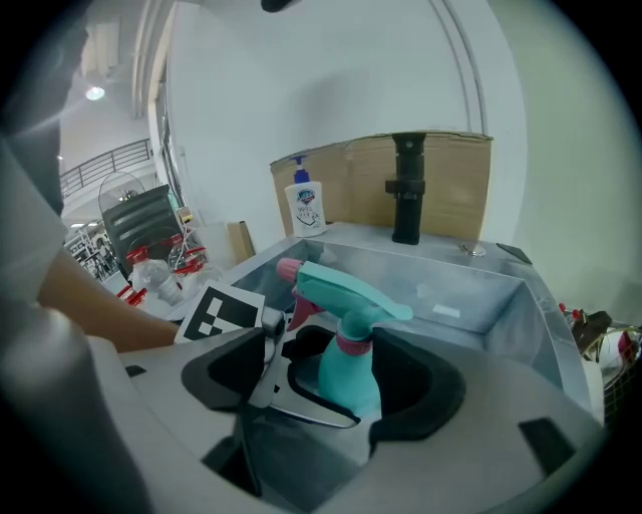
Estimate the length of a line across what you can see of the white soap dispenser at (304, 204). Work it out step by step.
Physical size ≈ 17.2 cm
Edges: (299, 156), (308, 236)
Size in pixels = sqrt((308 - 299)^2 + (236 - 156)^2) = 81 px
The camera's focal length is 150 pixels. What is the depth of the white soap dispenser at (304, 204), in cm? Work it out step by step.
Depth = focal length * physical size / size in pixels = 150 * 17.2 / 81 = 31.9 cm
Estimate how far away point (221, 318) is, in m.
0.11
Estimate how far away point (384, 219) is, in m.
0.35
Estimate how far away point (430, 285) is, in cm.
21.5
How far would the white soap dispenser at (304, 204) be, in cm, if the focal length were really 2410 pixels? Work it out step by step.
Depth = focal length * physical size / size in pixels = 2410 * 17.2 / 81 = 511.8 cm
